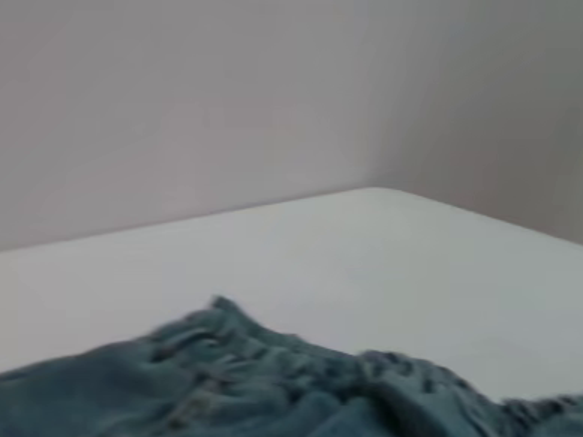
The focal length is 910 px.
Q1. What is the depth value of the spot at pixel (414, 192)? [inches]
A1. Around 33.2 in.

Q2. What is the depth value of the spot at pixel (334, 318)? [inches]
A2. Around 18.4 in.

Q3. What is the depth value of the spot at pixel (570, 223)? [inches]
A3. Around 46.4 in.

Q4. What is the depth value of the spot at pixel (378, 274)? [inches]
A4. Around 21.4 in.

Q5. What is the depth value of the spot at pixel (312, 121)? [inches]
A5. Around 27.3 in.

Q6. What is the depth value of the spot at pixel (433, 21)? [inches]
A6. Around 30.7 in.

